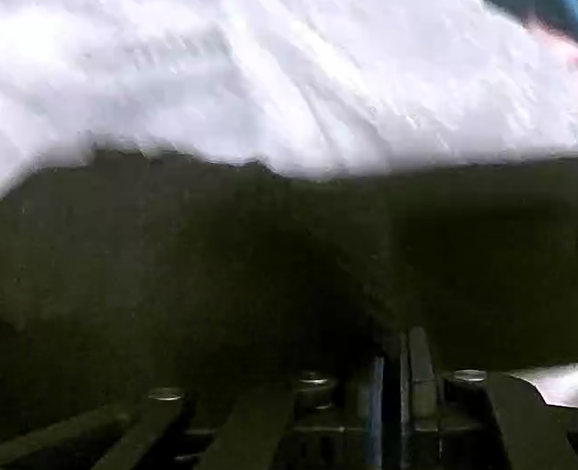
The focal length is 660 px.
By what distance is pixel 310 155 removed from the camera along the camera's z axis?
24.6 cm

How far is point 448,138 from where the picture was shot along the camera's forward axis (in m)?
0.249

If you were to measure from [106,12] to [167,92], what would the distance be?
1.83 inches

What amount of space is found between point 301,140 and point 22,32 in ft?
0.462

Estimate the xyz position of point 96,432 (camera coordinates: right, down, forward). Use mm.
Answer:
(-26, 26, 85)

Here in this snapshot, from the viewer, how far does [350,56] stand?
246mm

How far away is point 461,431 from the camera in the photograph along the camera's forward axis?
0.089m

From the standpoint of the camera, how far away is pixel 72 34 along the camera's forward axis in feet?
0.883

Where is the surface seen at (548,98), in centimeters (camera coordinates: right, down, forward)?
(10.8, -5.7, 26.1)

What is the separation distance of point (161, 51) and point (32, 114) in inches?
2.62

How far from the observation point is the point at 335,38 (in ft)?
0.810

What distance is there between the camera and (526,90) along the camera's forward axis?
259mm

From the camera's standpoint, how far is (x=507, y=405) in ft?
0.279

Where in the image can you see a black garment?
[260,270]
